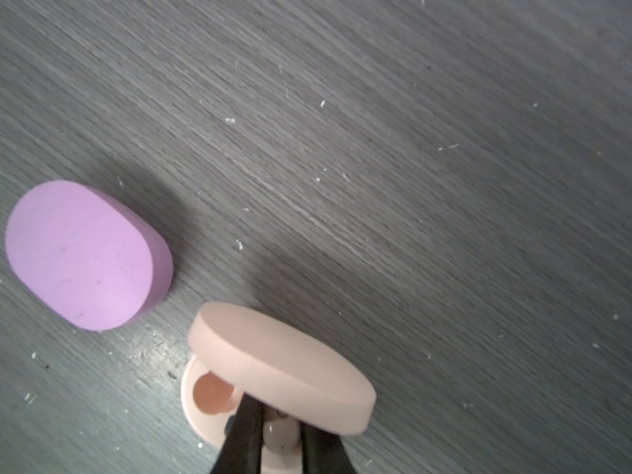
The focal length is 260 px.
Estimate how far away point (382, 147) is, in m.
0.119
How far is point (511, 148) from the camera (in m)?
0.118
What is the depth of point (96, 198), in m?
0.097
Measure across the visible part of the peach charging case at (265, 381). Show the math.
True size ≈ 7.0 cm
Edges: (184, 370), (375, 398)
Size in the image = √((375 − 184)² + (398 − 370)²) = 193 px
